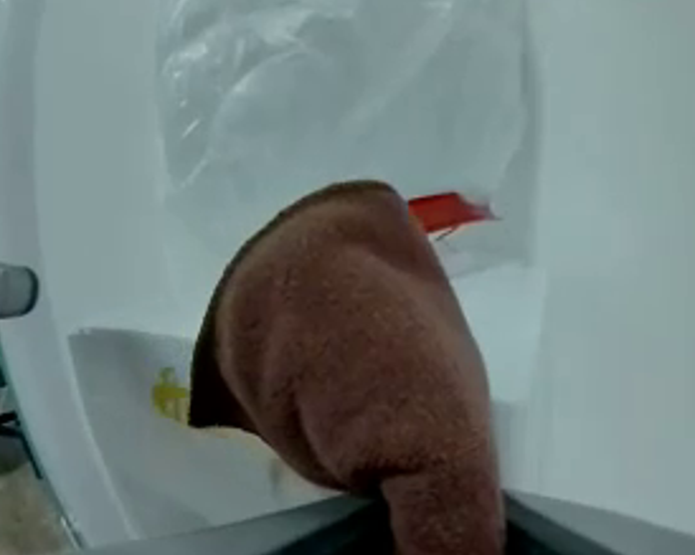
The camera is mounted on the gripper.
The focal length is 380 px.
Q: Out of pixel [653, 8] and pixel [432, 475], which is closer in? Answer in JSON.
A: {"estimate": "pixel [432, 475]"}
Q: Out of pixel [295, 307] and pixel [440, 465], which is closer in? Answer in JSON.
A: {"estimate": "pixel [440, 465]"}
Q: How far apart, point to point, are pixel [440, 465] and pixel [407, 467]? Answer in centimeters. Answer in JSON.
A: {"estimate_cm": 0.8}
